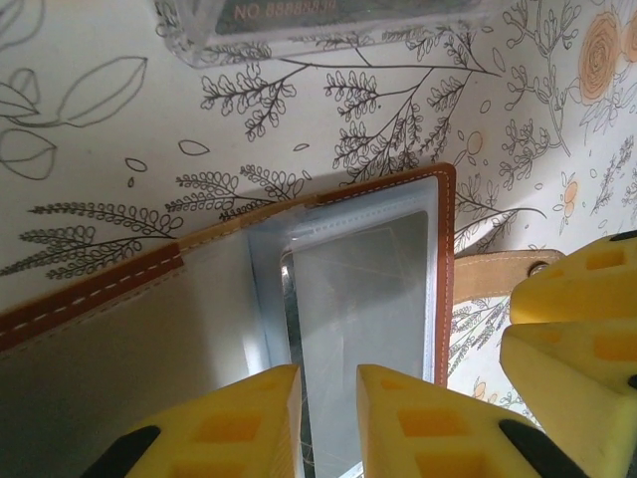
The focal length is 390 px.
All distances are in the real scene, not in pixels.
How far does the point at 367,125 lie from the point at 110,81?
0.069 meters

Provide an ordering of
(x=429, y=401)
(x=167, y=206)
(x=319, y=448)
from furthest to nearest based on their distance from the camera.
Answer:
(x=319, y=448)
(x=167, y=206)
(x=429, y=401)

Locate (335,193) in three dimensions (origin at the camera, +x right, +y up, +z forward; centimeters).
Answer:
(0.4, 1.4, 11.6)

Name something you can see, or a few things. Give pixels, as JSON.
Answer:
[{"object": "dark numbered card", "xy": [318, 13]}]

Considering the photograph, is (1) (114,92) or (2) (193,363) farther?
(2) (193,363)

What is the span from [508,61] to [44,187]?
6.13 inches

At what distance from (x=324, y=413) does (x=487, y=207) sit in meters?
0.107

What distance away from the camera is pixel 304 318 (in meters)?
0.103

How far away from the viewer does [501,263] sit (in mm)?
175

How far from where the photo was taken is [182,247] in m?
0.094

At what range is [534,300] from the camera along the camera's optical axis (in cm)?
12.1

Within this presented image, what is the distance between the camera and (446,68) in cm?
13.0

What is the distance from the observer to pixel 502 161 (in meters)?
0.162

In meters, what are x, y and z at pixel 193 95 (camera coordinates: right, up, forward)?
(-0.029, 0.033, 0.087)

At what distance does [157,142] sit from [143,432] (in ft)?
0.191

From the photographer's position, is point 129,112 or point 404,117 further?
point 404,117

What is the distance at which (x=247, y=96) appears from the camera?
0.094m

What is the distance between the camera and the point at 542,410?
0.324 ft
